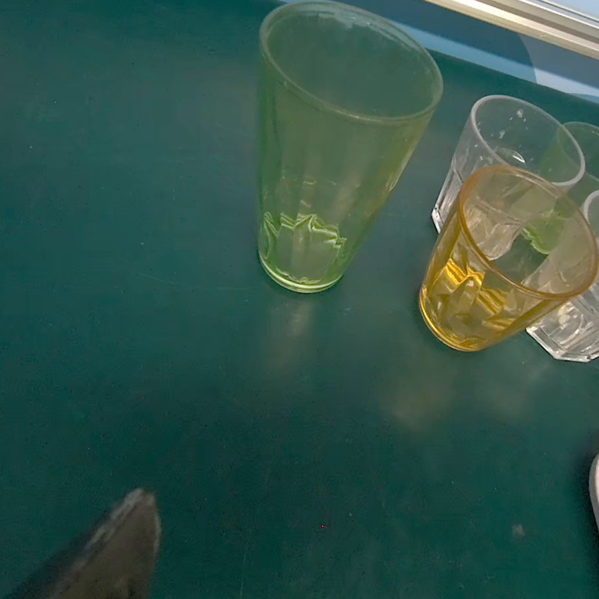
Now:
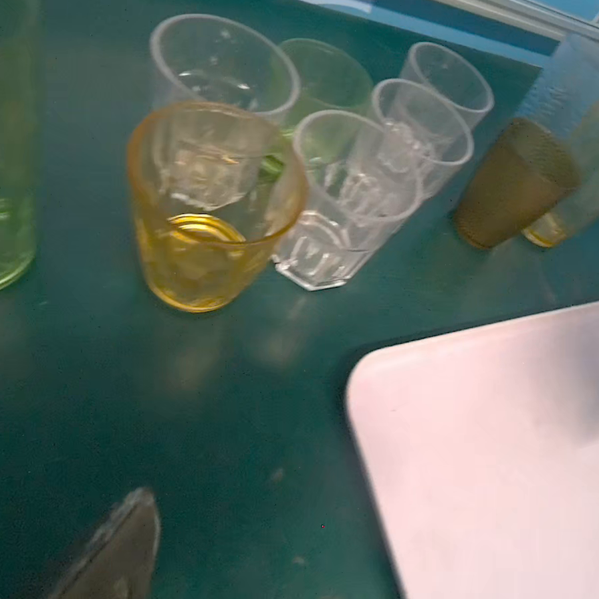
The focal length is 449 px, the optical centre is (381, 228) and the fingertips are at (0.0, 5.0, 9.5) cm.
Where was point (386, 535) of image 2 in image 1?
out of view
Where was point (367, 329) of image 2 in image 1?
out of view
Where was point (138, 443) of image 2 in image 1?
[406, 451]
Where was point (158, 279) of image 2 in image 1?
[438, 311]
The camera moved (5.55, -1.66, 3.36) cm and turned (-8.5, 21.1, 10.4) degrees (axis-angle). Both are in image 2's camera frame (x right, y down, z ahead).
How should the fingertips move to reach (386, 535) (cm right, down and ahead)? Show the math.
Same point in image 1: out of view, so can't triangulate
Estimated depth ~ 24.2 cm
Right of the camera ~ 0.3 cm
Down from the camera ~ 15.5 cm
From the fingertips = (right, down, depth) - fingertips = (0.3, 15.5, 24.2) - (0.0, 5.0, 9.5) = (0.3, 10.5, 14.7) cm
If I closed now, would that point be between the fingertips? no
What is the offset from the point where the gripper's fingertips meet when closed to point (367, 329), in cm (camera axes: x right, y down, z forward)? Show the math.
Same point in image 1: out of view, so can't triangulate
Estimated depth ~ 30.9 cm
Right of the camera ~ -1.0 cm
Down from the camera ~ 6.5 cm
From the fingertips = (right, down, depth) - fingertips = (-1.0, 6.5, 30.9) - (0.0, 5.0, 9.5) = (-1.0, 1.5, 21.4) cm
If I closed now, would that point be between the fingertips? no
